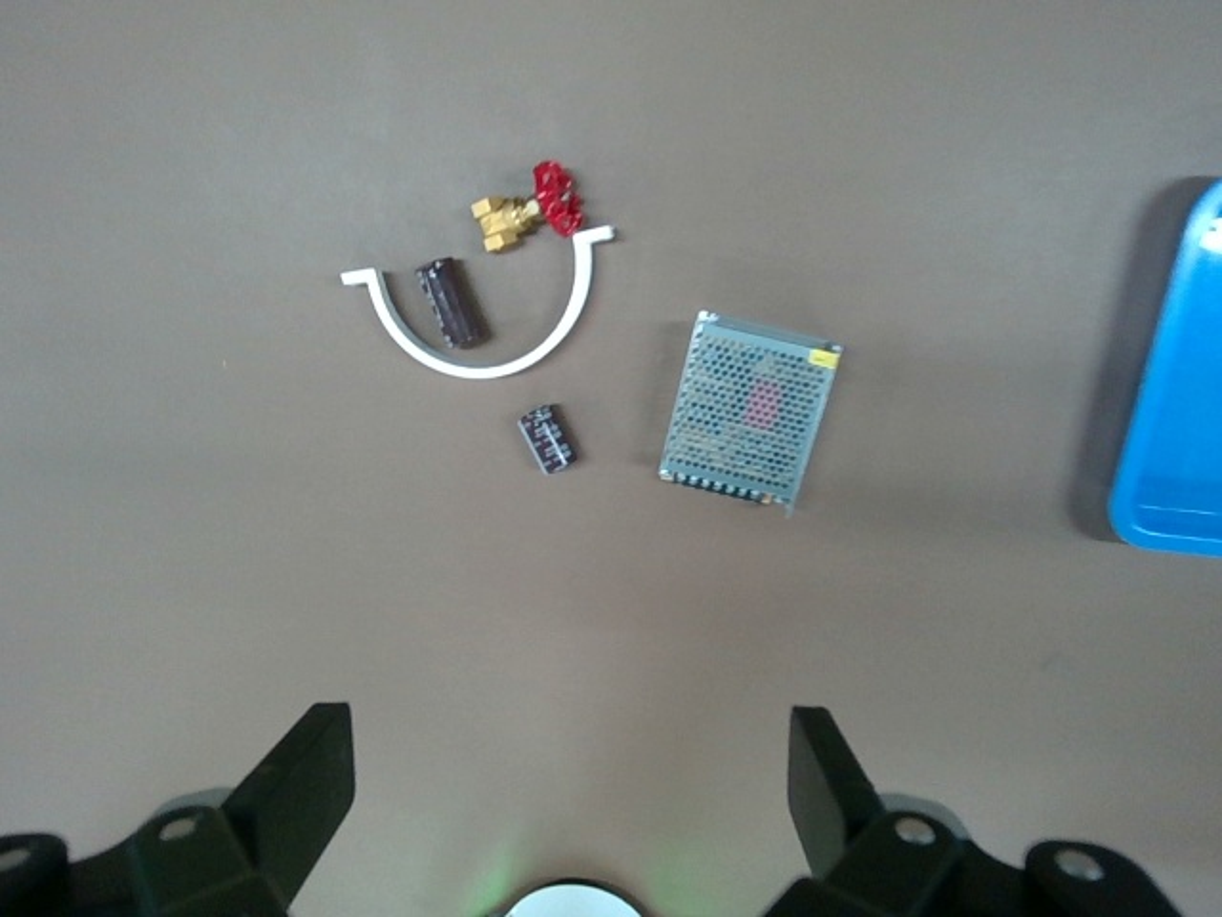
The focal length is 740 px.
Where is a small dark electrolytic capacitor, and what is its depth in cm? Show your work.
Position in the image: (443, 281)
Opposite edges: (434, 262), (471, 346)
Size in the image = √((471 − 434)² + (346 − 262)²) = 92 px
Actual size ≈ 6.4 cm
Distance = focal length × actual size ÷ size in the image = 740 × 6.4 ÷ 92 = 51.5 cm
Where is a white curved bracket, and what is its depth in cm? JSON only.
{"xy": [371, 277], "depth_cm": 53.1}
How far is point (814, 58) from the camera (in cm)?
49.7
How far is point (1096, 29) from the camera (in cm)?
48.2
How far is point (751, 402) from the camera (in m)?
0.523
